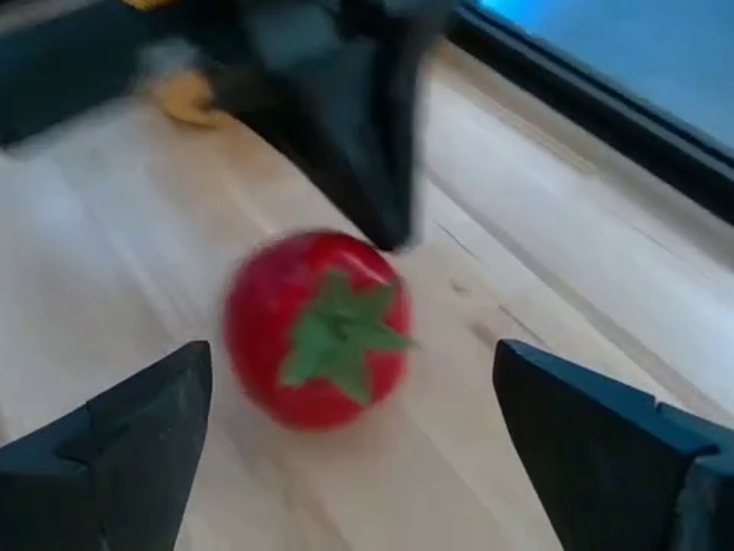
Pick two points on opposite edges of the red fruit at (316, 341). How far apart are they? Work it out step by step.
True size ≈ 6.3 cm
Edge pixels: (316, 233), (316, 427)
Apparent size = 427 − 233 = 194 px
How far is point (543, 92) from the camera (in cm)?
28.6
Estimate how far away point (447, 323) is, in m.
0.212
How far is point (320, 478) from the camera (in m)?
0.180
